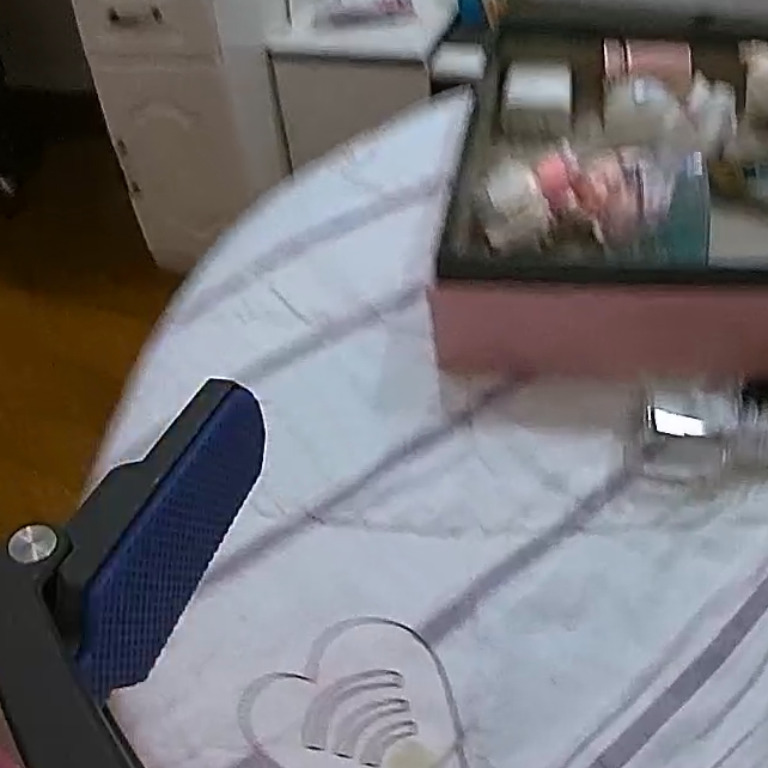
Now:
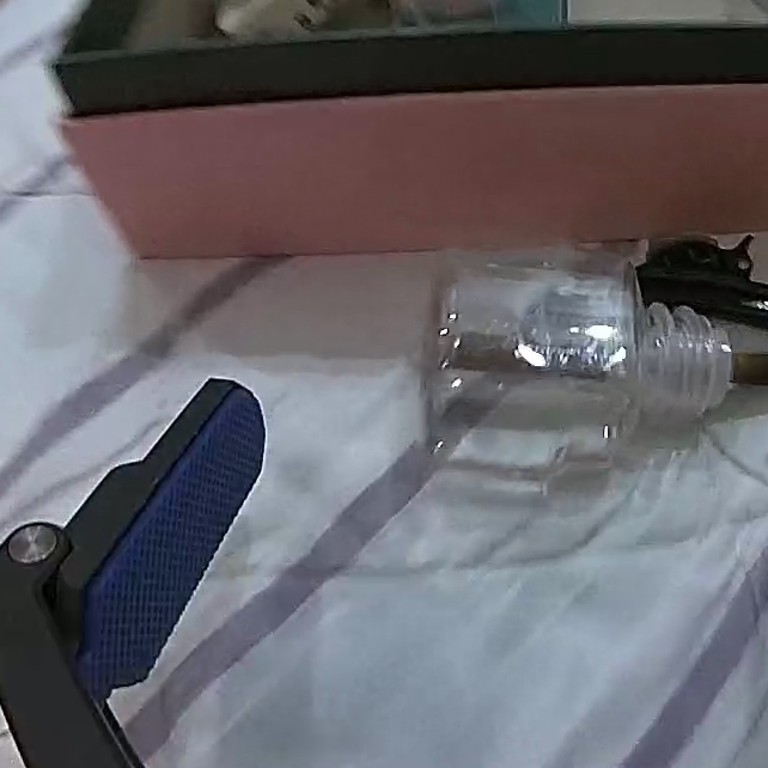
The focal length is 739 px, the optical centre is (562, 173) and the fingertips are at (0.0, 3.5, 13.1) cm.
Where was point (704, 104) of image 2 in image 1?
out of view
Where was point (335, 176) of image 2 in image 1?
[582, 331]
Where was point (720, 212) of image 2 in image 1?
out of view
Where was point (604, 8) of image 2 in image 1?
[723, 243]
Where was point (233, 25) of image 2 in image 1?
[498, 239]
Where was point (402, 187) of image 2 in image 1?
[618, 340]
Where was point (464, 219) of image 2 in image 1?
[647, 360]
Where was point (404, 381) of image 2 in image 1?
[612, 441]
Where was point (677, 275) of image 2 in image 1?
[761, 392]
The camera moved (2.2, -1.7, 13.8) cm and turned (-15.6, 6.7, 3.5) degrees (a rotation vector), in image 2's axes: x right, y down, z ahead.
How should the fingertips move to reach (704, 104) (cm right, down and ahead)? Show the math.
In image 1: out of view, so can't triangulate
Depth by eye ~ 14.2 cm
Right of the camera = (x - centre x) * depth / focal length = (704 - 562) * 14.2 / 739 = 2.7 cm
Down from the camera = (y - centre y) * depth / focal length = (104 - 173) * 14.2 / 739 = -1.3 cm
From the fingertips = (right, down, depth) - fingertips = (2.7, -1.3, 14.2) - (0.0, 3.5, 13.1) = (2.7, -4.8, 1.1) cm
Would the fingertips close on that exact spot? no
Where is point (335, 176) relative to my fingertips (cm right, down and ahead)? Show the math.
In image 1: (582, 331)
Lens distortion: small
Without the rotation = (582, 331) rotated by (15.6, -6.7, -3.5) degrees = (499, 129)
Parallax in x = 499 - 335 = 164 px
Pixels from centre = 499 - 562 = -63 px
Depth = (focal length * move right - pixels from centre * move ahead) / parallax = (739 * 2.2 - (-63) * 13.8) / 164 = (1625.8 - (-869.4)) / 164 = 2495.2 / 164 = 15.2 cm
Right of the camera = (x - centre x) * depth / focal length = (335 - 562) * 15.2 / 739 = -4.7 cm
Down from the camera = (y - centre y) * depth / focal length = (176 - 173) * 15.2 / 739 = 0.1 cm
From the fingertips = (right, down, depth) - fingertips = (-4.7, 0.1, 15.2) - (0.0, 3.5, 13.1) = (-4.7, -3.4, 2.1) cm
Would the fingertips close on that exact spot? no
